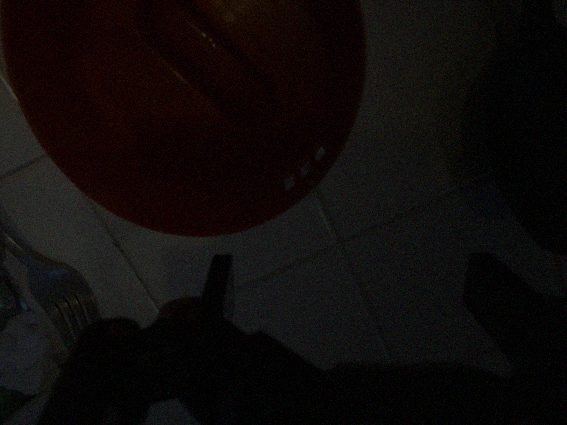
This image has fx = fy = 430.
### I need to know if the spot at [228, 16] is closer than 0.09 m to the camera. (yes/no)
No.

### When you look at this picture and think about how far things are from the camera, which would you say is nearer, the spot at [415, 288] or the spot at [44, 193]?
The spot at [44, 193].

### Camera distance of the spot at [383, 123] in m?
0.225 m.

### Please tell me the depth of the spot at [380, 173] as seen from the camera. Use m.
0.234 m.

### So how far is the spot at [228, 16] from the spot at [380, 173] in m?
0.110 m.

